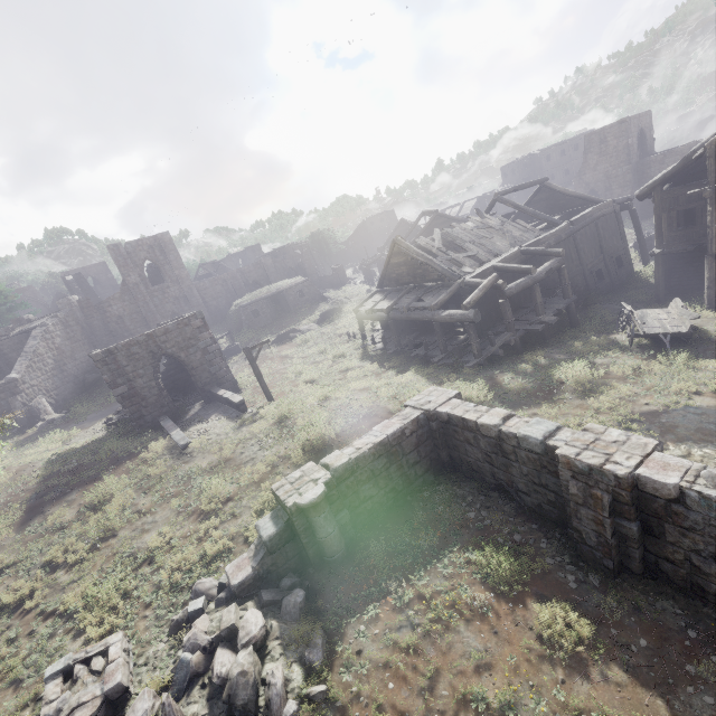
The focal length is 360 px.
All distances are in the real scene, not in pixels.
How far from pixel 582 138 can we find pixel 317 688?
68.7m

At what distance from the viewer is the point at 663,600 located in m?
6.45

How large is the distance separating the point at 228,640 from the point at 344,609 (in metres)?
2.38

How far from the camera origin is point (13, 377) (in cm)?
2612

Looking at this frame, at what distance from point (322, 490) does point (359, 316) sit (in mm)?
18486

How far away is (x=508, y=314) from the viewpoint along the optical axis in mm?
17578

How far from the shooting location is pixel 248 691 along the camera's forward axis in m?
6.20

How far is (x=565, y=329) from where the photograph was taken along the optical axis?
18.8 meters

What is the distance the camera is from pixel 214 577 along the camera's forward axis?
924 centimetres

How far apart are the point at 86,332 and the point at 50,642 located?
3314 cm

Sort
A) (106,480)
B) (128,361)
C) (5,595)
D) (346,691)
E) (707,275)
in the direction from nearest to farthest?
1. (346,691)
2. (5,595)
3. (106,480)
4. (707,275)
5. (128,361)

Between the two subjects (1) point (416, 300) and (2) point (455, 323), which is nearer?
(1) point (416, 300)

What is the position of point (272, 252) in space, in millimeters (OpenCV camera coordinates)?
(-16809, -20764, 70312)

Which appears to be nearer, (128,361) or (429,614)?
(429,614)

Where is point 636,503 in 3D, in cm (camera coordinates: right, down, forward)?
(496, 261, 639)

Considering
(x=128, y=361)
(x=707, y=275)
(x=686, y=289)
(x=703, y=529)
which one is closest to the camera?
(x=703, y=529)

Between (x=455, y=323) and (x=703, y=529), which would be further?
(x=455, y=323)

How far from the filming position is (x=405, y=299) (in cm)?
2202

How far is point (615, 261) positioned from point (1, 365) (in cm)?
5397

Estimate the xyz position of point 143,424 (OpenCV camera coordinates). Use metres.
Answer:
(-11.95, 3.71, 19.97)

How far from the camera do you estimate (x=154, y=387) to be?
66.3ft

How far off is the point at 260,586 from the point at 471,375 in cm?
1182

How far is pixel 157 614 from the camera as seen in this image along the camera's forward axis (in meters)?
8.75
